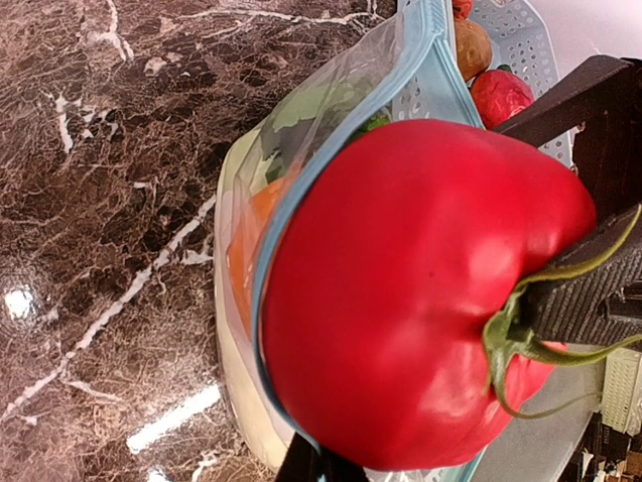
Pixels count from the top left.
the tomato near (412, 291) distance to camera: 4.9 cm
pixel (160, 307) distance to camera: 18.7 cm
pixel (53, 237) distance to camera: 15.7 cm
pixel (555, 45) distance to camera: 48.0 cm
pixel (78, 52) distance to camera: 16.3 cm
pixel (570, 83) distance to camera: 8.2 cm
